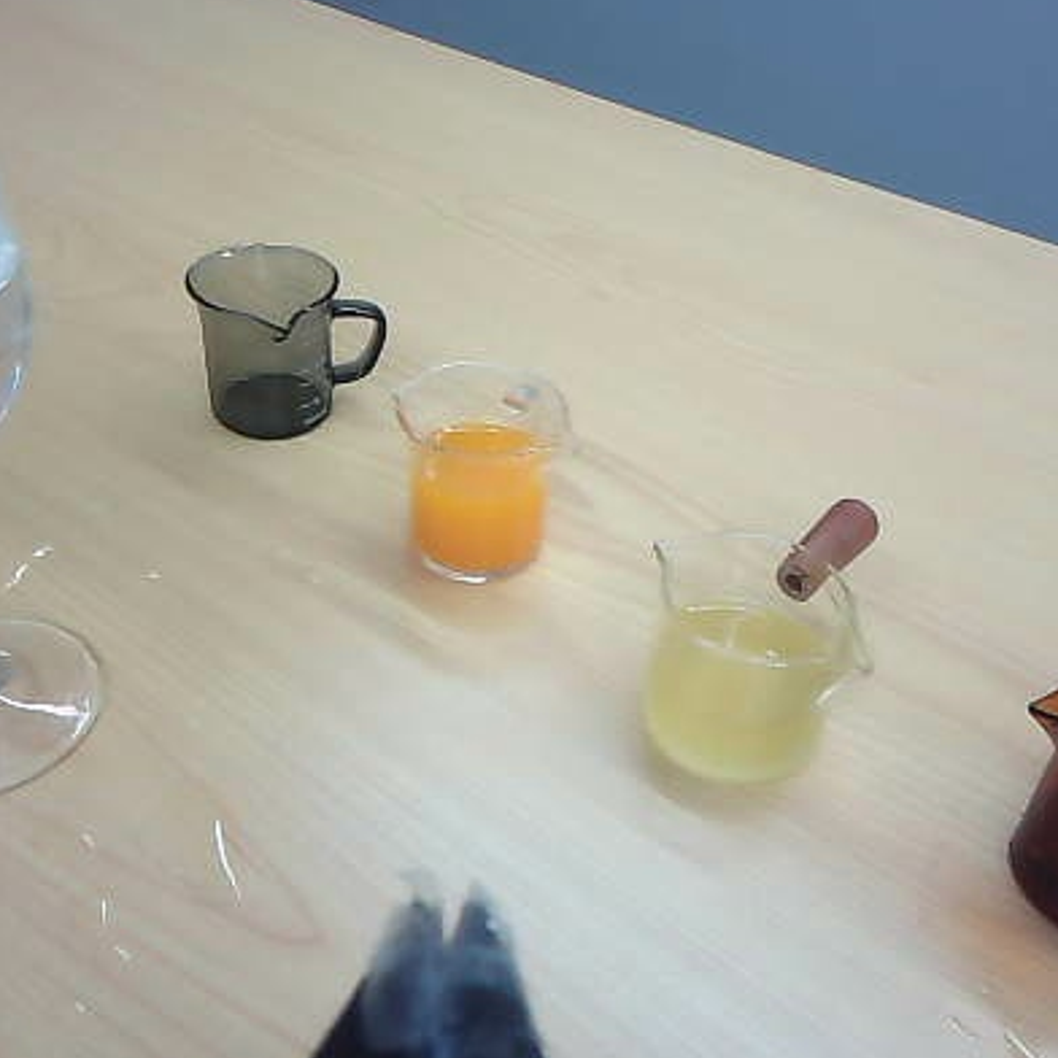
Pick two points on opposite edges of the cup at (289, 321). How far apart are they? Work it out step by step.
Real size ~ 7.7 cm
Opposite edges: (274, 246), (312, 428)
Size in pixels = sqrt((312 - 274)**2 + (428 - 246)**2) = 186 px
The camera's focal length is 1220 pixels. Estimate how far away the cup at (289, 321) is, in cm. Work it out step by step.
Distance = focal length * real size / size in pixels = 1220 * 7.7 / 186 = 50.5 cm
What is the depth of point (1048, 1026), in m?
0.330
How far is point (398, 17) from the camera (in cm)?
217.8
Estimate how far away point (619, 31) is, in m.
1.891
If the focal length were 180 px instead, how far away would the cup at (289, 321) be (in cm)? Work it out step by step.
Distance = focal length * real size / size in pixels = 180 * 7.7 / 186 = 7.5 cm
